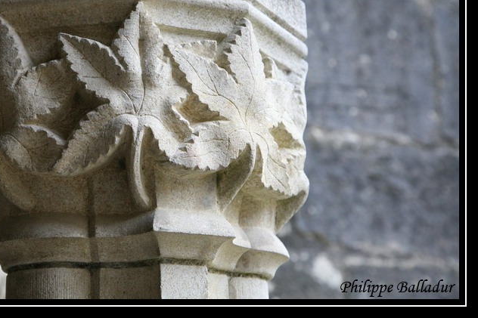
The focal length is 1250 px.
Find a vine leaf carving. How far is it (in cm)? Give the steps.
Position in the image: (125, 100)
Opposite edges: (137, 202), (140, 2)
Apparent size = √((140 - 137)² + (202 - 2)²) = 200 px
Physical size ≈ 18.4 cm
Depth = focal length × physical size / apparent size = 1250 × 18.4 / 200 = 115.0 cm
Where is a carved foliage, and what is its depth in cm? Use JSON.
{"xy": [141, 108], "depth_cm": 114.4}
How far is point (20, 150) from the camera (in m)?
1.163
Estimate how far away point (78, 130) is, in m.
1.146
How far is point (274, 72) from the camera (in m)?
1.263
